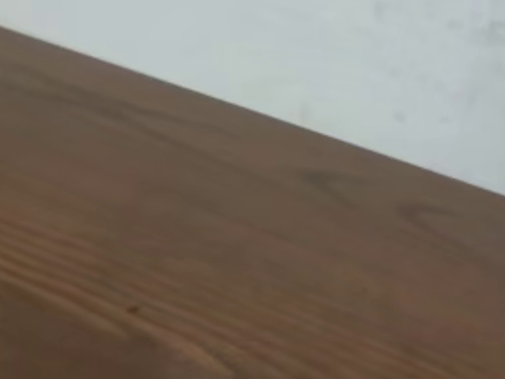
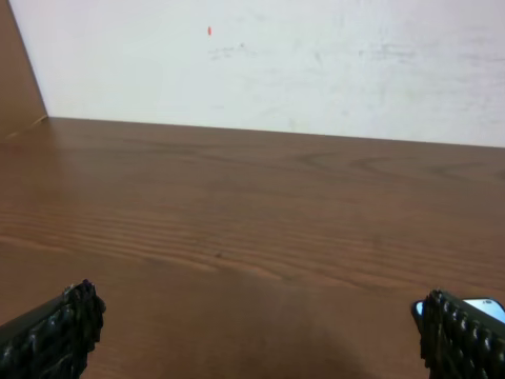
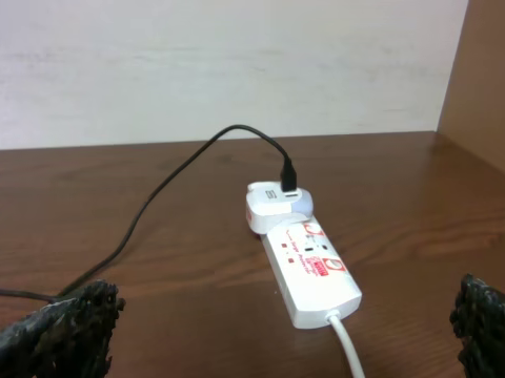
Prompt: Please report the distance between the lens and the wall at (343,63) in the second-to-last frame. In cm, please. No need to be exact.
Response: 53

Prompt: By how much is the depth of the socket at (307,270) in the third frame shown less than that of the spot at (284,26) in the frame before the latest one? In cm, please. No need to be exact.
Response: 23

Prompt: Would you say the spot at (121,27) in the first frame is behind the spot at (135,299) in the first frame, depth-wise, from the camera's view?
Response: Yes.

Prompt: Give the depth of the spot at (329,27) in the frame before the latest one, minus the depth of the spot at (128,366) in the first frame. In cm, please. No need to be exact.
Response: 20

